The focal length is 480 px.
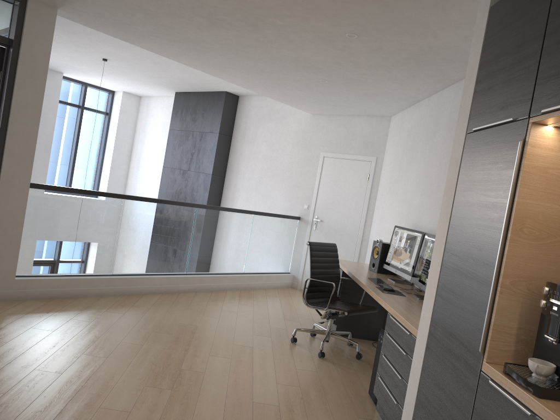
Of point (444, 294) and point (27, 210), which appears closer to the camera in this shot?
point (444, 294)

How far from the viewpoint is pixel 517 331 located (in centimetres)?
205

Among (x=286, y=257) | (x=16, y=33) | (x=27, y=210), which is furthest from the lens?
(x=286, y=257)

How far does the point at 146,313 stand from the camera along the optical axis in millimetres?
4829

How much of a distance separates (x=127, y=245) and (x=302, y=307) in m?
2.35

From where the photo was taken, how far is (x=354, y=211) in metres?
6.89

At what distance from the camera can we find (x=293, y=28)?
3.82 meters

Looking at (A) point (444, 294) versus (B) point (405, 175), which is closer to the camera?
(A) point (444, 294)

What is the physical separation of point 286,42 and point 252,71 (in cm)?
132

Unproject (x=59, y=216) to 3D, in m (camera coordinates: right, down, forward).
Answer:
(-2.17, 0.06, 4.79)

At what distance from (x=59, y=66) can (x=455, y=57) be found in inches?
298

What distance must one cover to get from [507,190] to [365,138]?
4868 millimetres

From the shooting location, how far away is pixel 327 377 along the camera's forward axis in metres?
3.94

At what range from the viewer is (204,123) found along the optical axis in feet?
28.8

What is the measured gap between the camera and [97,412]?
275 centimetres

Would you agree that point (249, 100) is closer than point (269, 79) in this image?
No

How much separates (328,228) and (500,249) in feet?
16.7

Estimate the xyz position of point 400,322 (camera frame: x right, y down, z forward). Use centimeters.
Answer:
(78, 73, 317)

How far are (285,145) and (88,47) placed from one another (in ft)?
10.7

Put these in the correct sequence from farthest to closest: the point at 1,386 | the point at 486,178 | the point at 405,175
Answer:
the point at 405,175 > the point at 1,386 > the point at 486,178

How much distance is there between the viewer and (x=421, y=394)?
263 cm

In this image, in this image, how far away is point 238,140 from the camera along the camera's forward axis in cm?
862

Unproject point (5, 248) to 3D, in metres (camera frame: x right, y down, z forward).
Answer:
(-2.48, 0.34, 4.38)
